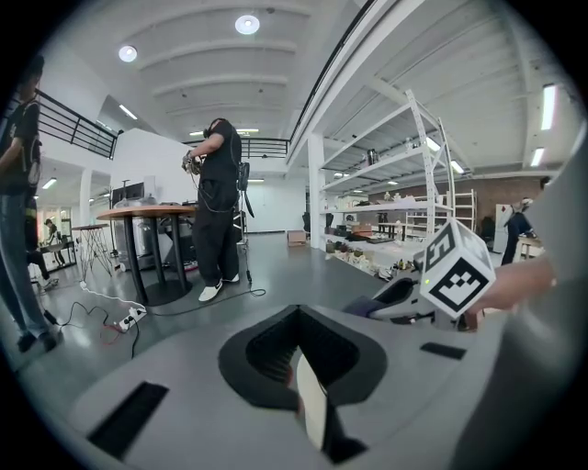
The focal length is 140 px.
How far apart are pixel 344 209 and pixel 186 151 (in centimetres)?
384.6

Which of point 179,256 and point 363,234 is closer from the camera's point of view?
point 179,256

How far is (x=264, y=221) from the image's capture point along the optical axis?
217.97 inches

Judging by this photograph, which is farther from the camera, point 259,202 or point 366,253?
point 259,202

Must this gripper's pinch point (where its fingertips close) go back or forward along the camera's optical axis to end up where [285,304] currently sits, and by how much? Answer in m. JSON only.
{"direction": "forward", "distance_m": 0.857}

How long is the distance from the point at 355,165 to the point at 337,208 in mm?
916

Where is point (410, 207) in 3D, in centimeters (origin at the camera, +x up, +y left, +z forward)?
(23.0, -92.0, 91.0)

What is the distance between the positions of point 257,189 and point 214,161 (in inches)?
182.28

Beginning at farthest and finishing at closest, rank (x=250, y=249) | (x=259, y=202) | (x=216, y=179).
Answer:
(x=259, y=202), (x=250, y=249), (x=216, y=179)

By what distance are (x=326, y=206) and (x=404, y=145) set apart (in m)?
1.558

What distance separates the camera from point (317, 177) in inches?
98.12

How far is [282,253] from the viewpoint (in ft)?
8.065

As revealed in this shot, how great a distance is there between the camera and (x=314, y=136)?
241.6cm

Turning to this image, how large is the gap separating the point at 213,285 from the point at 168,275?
37.08 inches

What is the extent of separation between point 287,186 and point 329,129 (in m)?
3.259

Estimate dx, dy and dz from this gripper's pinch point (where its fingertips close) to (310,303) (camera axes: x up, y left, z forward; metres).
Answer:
(-0.443, -0.110, 0.853)

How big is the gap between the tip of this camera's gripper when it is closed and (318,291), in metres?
1.130

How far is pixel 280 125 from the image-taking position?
216.46 inches

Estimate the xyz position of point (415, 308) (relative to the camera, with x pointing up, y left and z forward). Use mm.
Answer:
(-91, -151, 128)

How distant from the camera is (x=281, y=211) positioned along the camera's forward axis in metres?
5.655

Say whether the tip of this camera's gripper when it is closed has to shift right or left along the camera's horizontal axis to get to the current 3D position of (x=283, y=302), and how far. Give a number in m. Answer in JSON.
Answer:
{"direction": "left", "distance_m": 0.096}

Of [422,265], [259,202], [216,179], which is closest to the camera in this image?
[422,265]

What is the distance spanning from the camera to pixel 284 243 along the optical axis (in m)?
3.411

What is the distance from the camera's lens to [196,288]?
112.3cm

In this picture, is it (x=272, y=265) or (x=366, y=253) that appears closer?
(x=272, y=265)

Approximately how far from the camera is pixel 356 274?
1.445 m

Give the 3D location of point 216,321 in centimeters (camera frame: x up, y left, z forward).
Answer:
(-54.3, 49.9, 72.8)
